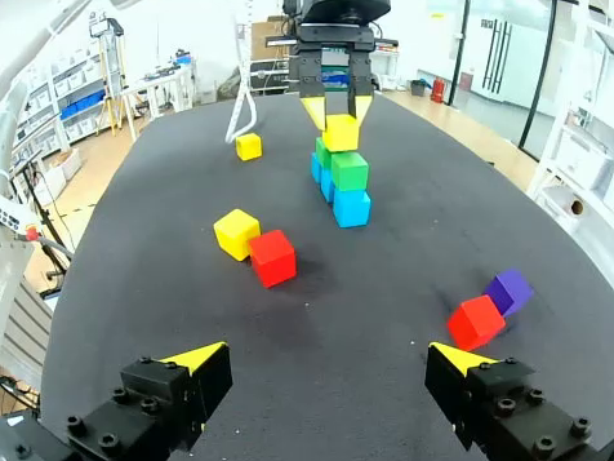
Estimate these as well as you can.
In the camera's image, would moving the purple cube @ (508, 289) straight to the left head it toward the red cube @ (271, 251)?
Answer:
yes
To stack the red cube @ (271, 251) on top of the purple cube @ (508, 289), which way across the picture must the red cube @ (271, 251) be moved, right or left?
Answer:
right
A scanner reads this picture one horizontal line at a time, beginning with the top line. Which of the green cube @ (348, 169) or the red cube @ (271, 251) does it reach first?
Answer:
the green cube
